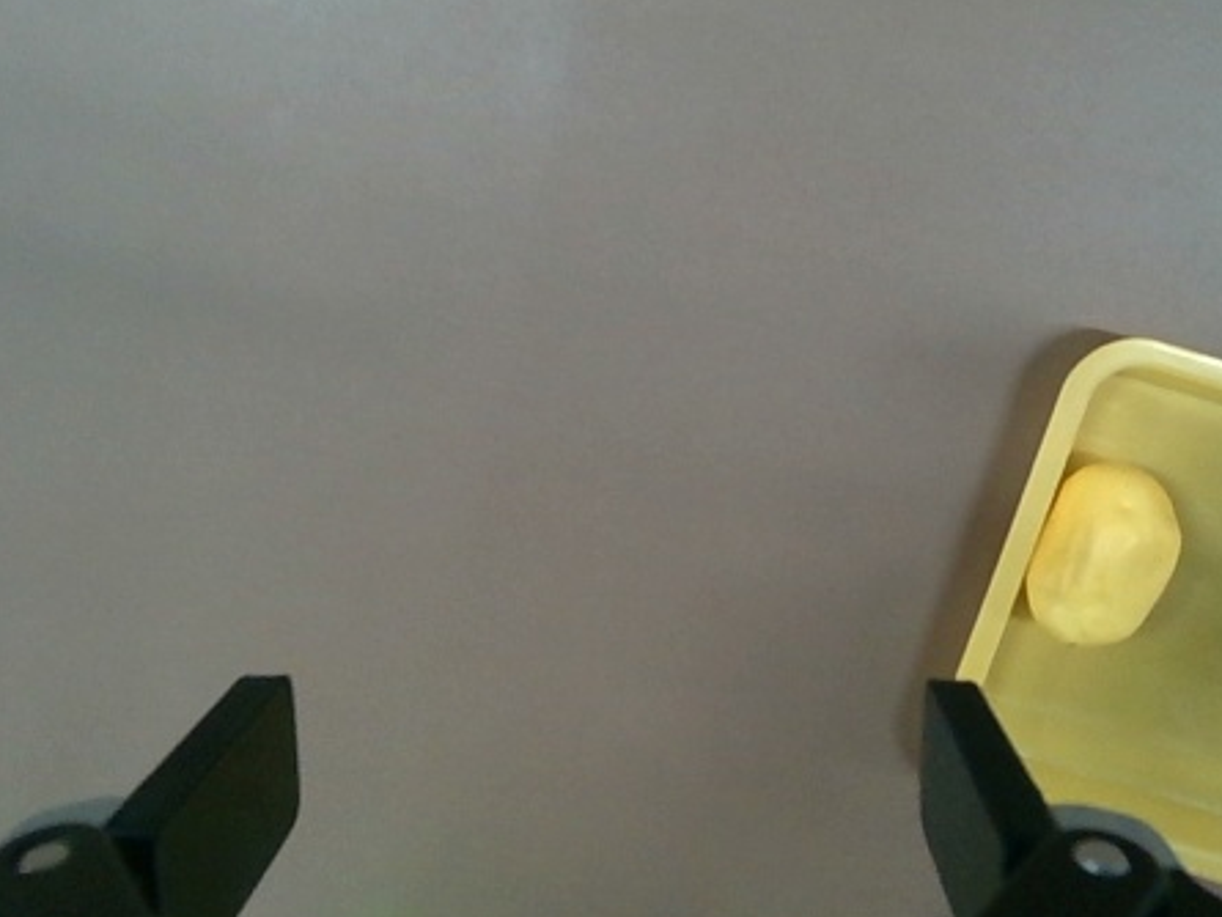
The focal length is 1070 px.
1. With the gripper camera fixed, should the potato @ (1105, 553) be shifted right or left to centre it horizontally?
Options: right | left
left
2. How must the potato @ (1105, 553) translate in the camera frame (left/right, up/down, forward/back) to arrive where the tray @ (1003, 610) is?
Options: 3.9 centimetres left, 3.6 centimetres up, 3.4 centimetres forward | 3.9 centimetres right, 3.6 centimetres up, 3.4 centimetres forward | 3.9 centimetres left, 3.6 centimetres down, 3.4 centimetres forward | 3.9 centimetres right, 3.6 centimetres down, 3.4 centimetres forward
3.9 centimetres left, 3.6 centimetres down, 3.4 centimetres forward
